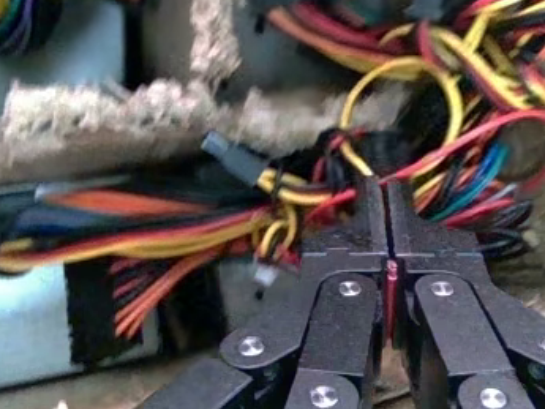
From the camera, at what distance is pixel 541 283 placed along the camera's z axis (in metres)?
0.196

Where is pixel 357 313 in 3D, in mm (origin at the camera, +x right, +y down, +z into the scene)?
(14, 17, 108)

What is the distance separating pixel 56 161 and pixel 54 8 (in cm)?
5.2

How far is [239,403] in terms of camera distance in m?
0.094

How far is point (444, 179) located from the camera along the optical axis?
17.3 cm

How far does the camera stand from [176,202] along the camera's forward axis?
0.182m

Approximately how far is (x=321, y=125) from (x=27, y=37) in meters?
0.088

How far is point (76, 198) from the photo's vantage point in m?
0.180

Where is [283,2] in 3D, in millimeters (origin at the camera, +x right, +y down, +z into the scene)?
(3, -51, 174)

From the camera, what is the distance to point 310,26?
176 mm

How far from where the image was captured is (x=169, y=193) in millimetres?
182

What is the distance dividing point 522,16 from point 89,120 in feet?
0.334

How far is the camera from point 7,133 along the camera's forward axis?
0.152 meters

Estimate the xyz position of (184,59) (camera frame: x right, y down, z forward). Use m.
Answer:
(-0.021, -0.036, 0.170)

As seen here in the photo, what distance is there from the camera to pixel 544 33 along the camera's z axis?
6.32 inches
